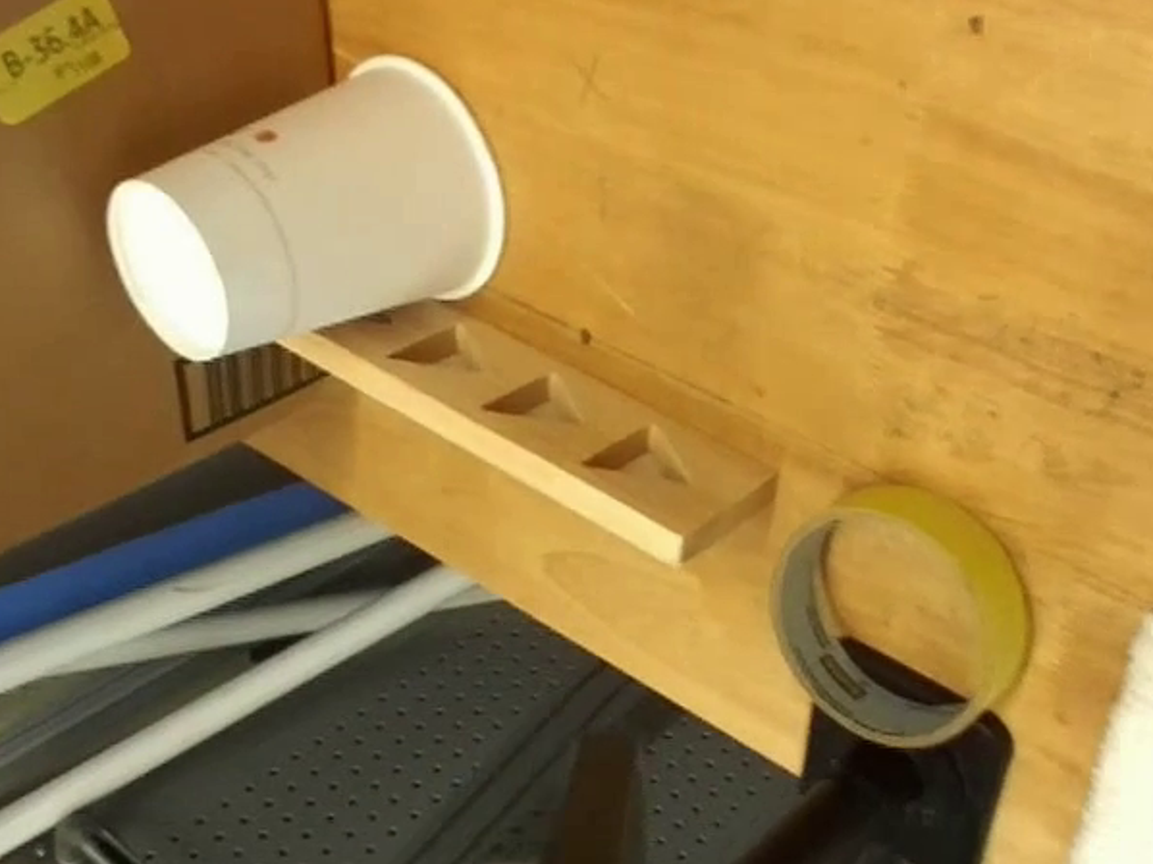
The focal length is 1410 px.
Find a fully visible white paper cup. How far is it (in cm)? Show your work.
Location: (326, 218)
Endpoints: (142, 316), (485, 144)
Size in pixels = √((485 - 142)² + (316 - 144)²) = 384 px
Real size ≈ 12.9 cm
Depth = focal length · real size / size in pixels = 1410 · 12.9 / 384 = 47.4 cm
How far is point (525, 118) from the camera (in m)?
0.476
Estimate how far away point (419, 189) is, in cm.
48.3
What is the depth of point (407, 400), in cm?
50.4
